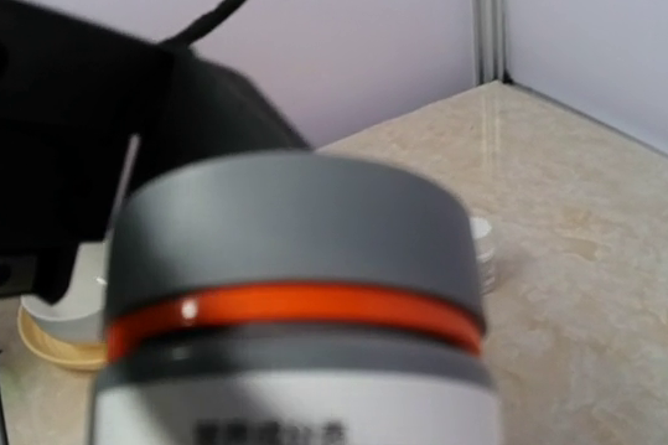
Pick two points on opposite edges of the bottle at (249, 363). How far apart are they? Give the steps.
Real size ≈ 4.0 cm
Edge pixels: (109, 363), (481, 363)
Apparent size = 481 − 109 = 372 px
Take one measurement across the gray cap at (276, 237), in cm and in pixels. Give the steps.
Real size ≈ 4.2 cm
Edge pixels: (113, 235), (471, 240)
Apparent size = √((471 − 113)² + (240 − 235)²) = 358 px
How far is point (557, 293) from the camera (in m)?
0.497
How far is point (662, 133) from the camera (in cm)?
65.4
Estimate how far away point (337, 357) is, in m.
0.057
